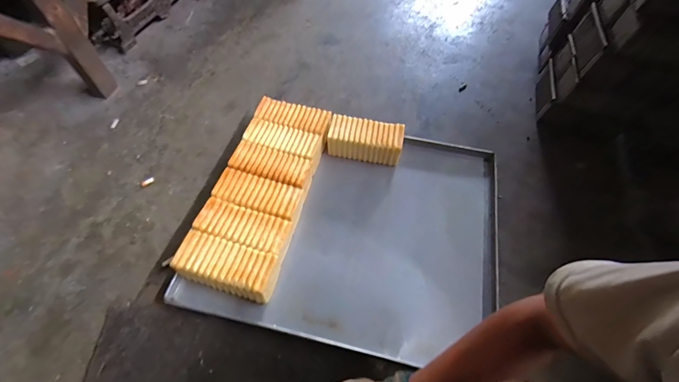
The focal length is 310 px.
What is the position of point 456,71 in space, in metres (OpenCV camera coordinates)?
(0.411, -0.419, 1.098)

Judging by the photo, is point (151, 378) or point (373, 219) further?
point (373, 219)

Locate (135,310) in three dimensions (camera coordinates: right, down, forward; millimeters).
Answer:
(-411, 241, 631)

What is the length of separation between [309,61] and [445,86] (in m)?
0.47

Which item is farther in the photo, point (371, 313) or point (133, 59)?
point (133, 59)

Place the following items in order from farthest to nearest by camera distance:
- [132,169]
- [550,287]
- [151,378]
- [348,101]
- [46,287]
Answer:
[348,101] → [132,169] → [46,287] → [151,378] → [550,287]

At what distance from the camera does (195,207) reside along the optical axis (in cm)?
77.2

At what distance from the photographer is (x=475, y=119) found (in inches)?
37.54

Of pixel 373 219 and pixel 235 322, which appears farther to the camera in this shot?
pixel 373 219

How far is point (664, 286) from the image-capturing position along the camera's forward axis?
0.692ft

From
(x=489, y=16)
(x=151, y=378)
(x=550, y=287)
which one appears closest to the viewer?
(x=550, y=287)

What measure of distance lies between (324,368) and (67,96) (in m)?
1.05

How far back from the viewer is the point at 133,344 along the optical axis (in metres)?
0.59

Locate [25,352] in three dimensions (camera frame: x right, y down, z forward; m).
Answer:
(-0.590, 0.303, 0.589)

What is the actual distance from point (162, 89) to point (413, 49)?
863 mm

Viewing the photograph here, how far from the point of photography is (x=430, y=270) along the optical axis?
0.70 metres

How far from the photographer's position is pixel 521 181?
34.30 inches

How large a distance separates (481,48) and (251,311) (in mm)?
1148

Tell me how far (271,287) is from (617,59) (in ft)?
3.11

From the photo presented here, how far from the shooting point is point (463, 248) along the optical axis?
2.340ft

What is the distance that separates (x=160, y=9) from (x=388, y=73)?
833mm

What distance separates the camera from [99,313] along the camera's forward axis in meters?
0.63

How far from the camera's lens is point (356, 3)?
1308 millimetres
